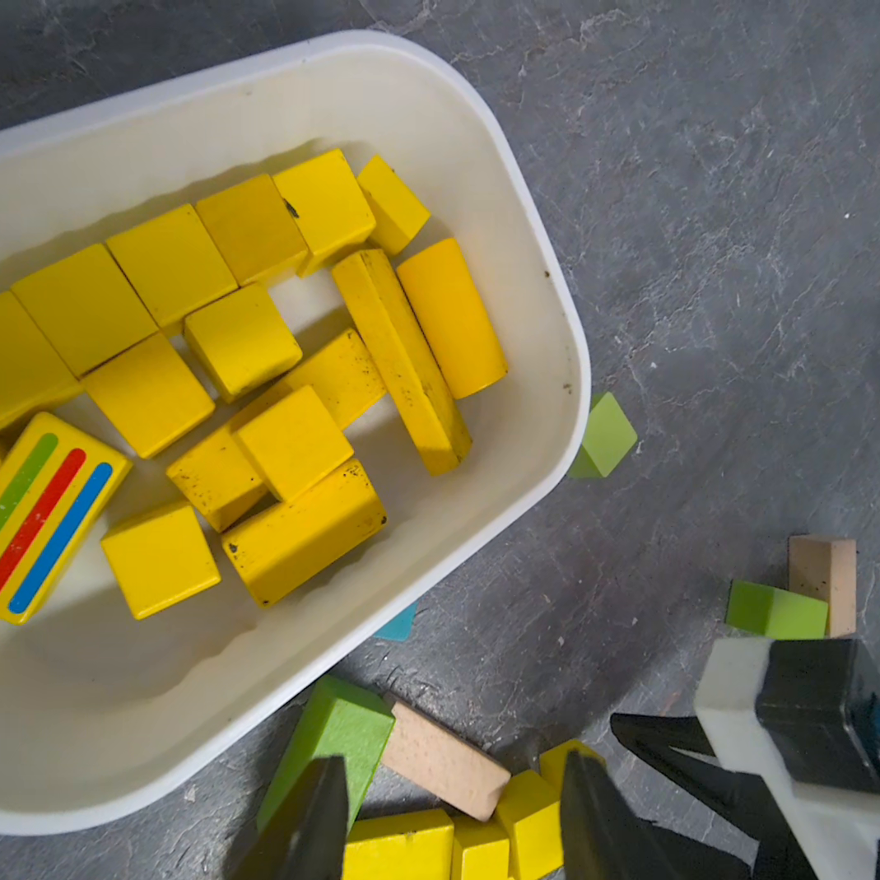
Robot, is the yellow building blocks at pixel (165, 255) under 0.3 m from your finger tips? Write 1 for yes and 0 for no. 1
